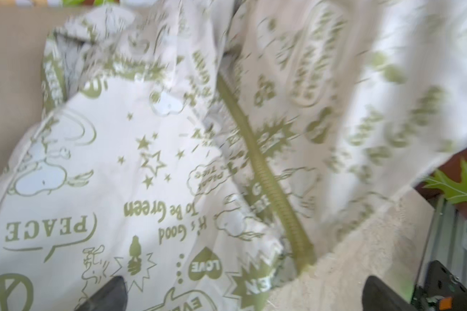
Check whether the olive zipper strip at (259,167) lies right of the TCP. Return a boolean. True
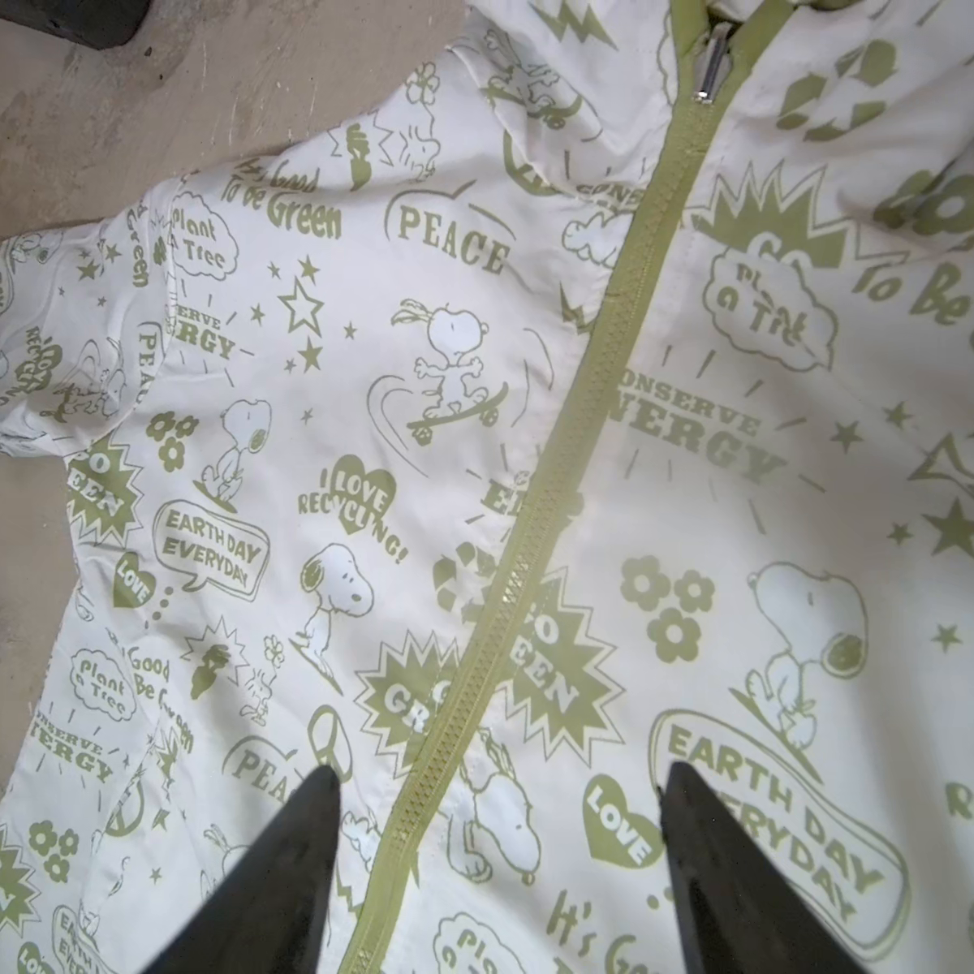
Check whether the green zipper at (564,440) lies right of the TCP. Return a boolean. True
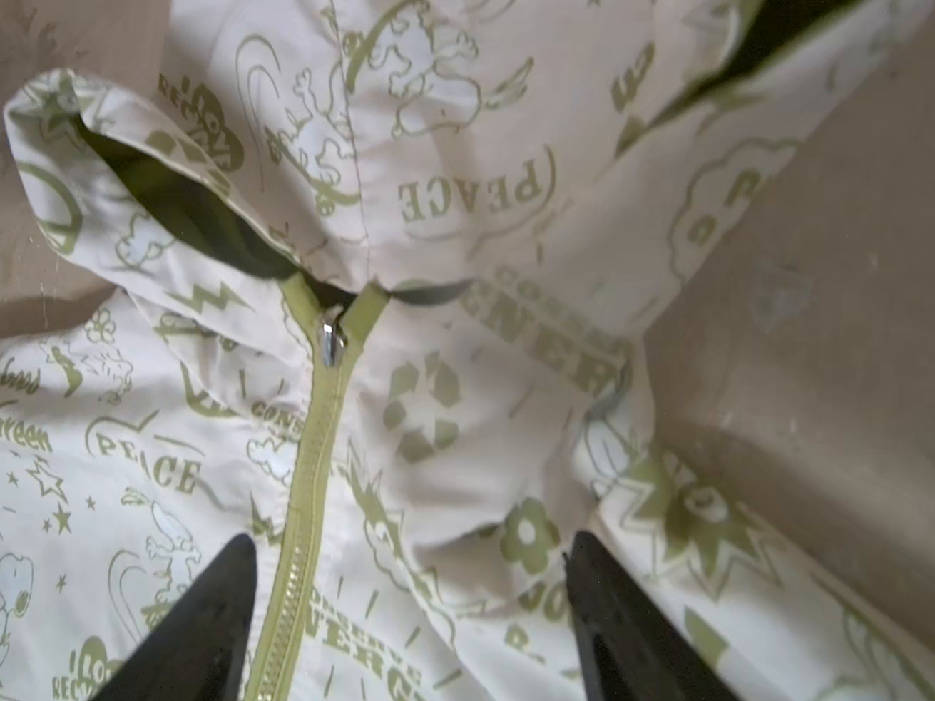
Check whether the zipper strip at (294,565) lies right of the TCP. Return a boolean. False
